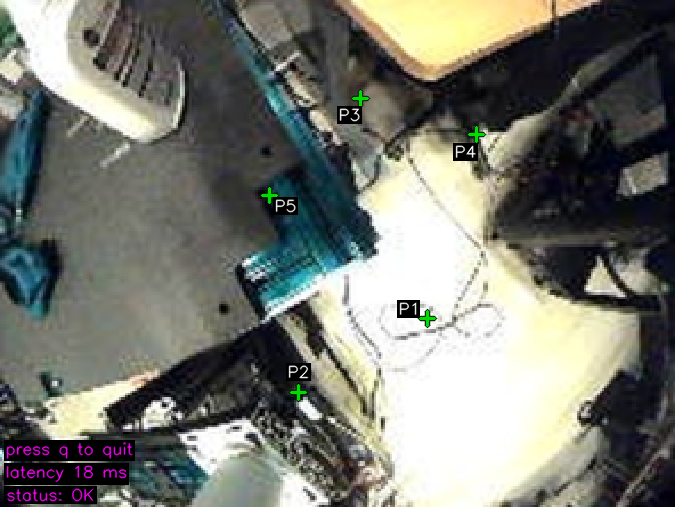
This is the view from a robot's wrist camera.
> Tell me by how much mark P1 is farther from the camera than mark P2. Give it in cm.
31.2 cm.
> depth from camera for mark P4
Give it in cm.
83.4 cm.
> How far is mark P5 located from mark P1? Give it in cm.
95.4 cm.
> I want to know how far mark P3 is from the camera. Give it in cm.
92.2 cm.
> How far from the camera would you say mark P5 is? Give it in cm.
19.5 cm.
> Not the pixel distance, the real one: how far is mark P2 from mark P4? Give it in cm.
111.7 cm.
